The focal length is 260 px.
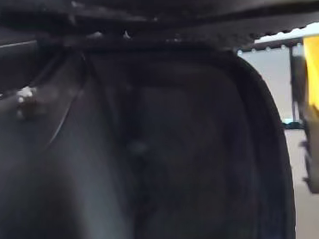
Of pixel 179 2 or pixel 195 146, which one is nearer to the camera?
pixel 179 2

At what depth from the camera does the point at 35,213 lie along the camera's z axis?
0.06 m

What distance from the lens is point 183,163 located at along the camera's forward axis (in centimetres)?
11.8

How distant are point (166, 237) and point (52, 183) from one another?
0.07 metres

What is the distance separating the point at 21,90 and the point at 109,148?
1.31 inches

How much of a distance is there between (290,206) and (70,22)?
115 mm

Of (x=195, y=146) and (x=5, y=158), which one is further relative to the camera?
(x=195, y=146)

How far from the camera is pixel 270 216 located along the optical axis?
4.89 inches

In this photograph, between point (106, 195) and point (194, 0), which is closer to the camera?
point (194, 0)

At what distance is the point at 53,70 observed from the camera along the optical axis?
0.07 metres

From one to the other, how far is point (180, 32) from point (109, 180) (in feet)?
0.16

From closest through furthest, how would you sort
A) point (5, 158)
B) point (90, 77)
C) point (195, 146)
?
1. point (5, 158)
2. point (90, 77)
3. point (195, 146)

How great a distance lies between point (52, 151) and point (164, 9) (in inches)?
1.70

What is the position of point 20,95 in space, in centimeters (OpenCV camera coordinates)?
(-3.3, -0.5, 5.8)

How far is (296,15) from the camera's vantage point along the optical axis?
0.07m

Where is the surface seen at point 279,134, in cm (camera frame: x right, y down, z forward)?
(5.0, 0.6, 11.6)

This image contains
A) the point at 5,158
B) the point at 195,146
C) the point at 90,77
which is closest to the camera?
the point at 5,158

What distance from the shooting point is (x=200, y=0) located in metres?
0.06

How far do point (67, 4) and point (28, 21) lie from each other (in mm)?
13

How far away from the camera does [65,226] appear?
70mm

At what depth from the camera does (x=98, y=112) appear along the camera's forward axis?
79 millimetres

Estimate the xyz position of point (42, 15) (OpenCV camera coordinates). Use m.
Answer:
(-0.030, -0.026, 0.061)

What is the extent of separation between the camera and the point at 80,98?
0.236 feet
